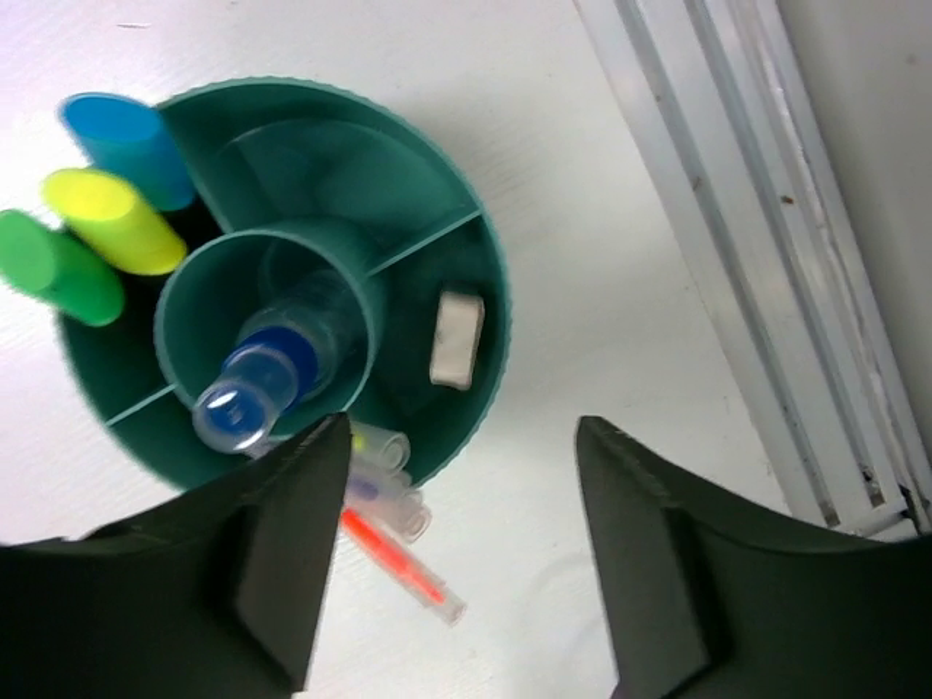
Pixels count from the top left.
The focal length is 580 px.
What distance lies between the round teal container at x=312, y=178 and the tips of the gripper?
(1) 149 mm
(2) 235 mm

1

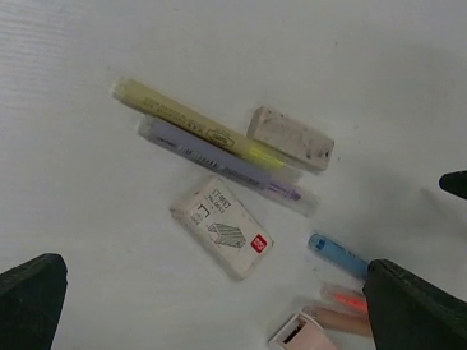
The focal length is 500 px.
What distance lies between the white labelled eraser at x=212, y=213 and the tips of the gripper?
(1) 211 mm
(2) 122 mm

2

